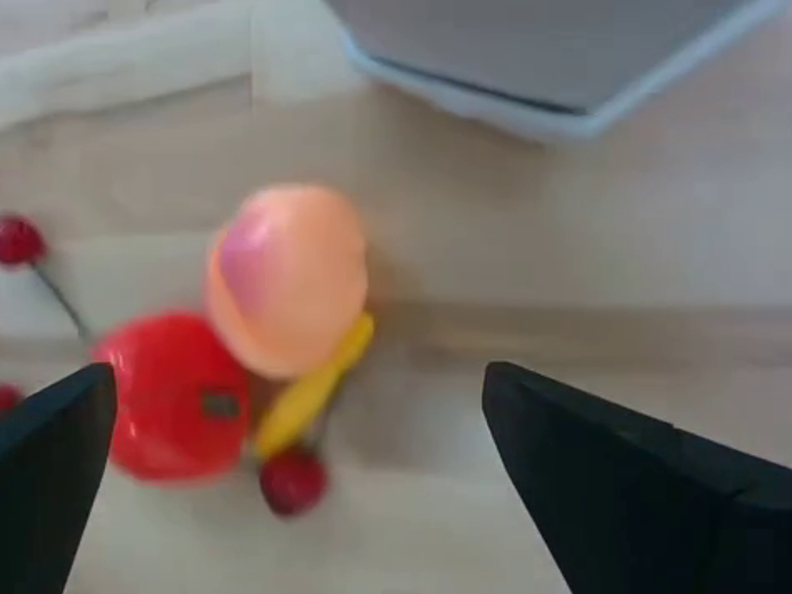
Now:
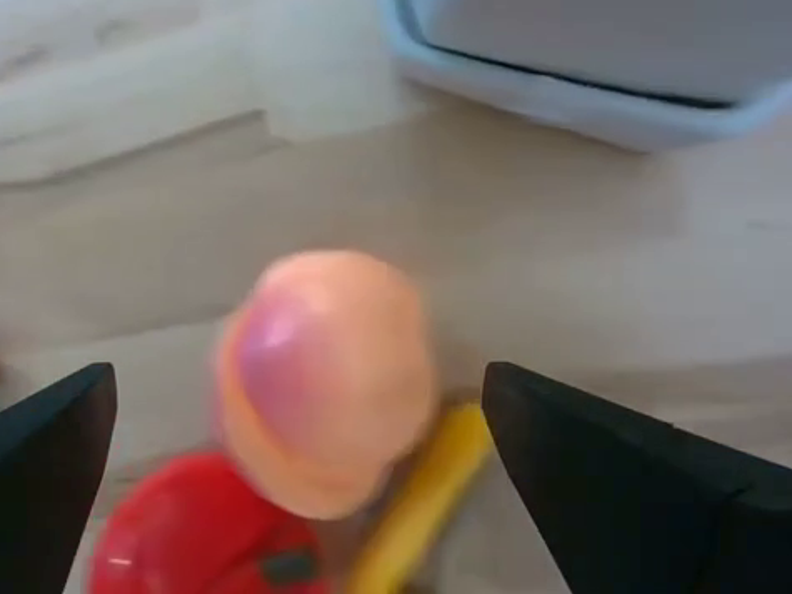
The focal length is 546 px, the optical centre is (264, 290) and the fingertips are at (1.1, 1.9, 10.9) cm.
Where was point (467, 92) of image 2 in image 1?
[400, 88]
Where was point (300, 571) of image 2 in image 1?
[226, 410]
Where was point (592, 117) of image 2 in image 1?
[486, 113]
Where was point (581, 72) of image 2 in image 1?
[474, 79]
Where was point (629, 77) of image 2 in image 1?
[505, 85]
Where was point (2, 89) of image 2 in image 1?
[73, 41]
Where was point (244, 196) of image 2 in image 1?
[233, 138]
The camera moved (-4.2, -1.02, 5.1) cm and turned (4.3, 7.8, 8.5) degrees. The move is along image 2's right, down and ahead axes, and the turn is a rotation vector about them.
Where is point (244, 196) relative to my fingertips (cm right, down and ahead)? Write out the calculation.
Match in image 1: (233, 138)
Lens distortion: small
With the camera's turn undone = (233, 138) rotated by (-4.3, -7.8, -8.5) degrees = (139, 190)
Disparity in x = 139 - 244 = -105 px
Pixels from centre = 139 - 264 = -125 px
Depth = (focal length * move right - pixels from centre * move ahead) / disparity = (546 * (-4.2) - (-125) * 5.1) / (-105) = (-2293.2 - (-637.5)) / (-105) = -1655.7 / (-105) = 15.8 cm
Right of the camera = (x - centre x) * depth / focal length = (244 - 264) * 15.8 / 546 = -0.6 cm
Down from the camera = (y - centre y) * depth / focal length = (196 - 290) * 15.8 / 546 = -2.7 cm
From the fingertips = (right, down, depth) - fingertips = (-0.6, -2.7, 15.8) - (1.1, 1.9, 10.9) = (-1.7, -4.6, 4.9) cm
Would closing now pinch that exact spot? no
